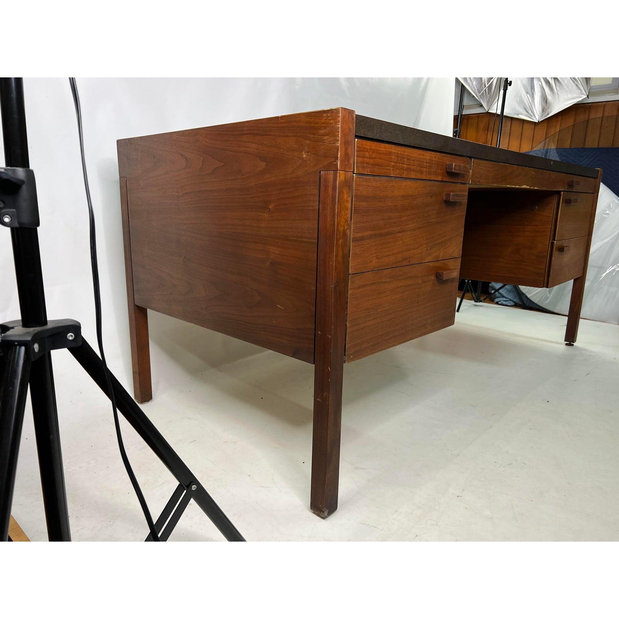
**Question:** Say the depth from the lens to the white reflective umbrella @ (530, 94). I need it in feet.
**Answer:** Around 12.4 ft

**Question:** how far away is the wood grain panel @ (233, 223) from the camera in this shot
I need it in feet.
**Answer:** Around 4.7 ft

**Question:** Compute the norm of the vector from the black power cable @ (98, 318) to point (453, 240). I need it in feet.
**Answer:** Around 2.9 ft

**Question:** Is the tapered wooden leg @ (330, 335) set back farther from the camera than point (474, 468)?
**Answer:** No

